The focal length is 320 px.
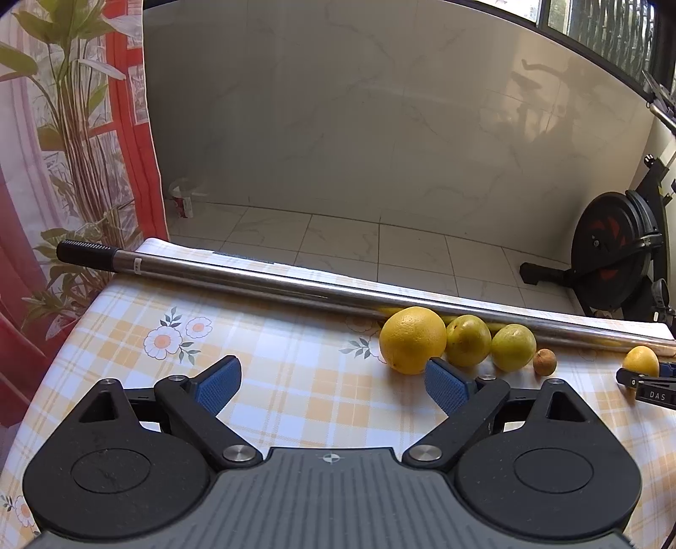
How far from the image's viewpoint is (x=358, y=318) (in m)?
0.310

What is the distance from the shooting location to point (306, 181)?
4.172 ft

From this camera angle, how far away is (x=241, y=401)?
23.4cm

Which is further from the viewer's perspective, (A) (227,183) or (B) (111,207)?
(A) (227,183)

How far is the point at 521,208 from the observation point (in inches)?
46.48

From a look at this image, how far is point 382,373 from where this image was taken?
0.875ft

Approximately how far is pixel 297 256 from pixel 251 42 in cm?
86.2

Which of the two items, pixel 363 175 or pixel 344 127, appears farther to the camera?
pixel 363 175

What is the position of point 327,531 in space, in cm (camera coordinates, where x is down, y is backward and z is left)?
(4.0, -4.0, 0.1)

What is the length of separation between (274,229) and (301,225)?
4.61 inches

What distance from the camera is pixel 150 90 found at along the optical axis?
1022mm

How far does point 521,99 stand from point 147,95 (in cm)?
154.2

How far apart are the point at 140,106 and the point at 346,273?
0.840m

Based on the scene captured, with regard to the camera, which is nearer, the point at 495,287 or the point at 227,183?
the point at 495,287

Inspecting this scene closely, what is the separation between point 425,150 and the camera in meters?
1.106

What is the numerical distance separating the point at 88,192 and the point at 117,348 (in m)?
0.464

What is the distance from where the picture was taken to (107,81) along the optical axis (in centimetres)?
42.0

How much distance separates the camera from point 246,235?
1231 mm

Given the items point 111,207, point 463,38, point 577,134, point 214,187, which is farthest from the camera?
point 214,187

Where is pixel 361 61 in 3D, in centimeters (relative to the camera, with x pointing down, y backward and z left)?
(-79.1, -91.3, -10.3)

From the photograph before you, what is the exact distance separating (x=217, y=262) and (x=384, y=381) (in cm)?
23.4

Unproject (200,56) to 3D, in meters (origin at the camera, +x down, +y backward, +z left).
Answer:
(-0.909, -0.930, 0.523)

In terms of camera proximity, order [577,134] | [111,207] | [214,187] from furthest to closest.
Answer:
[214,187] → [577,134] → [111,207]
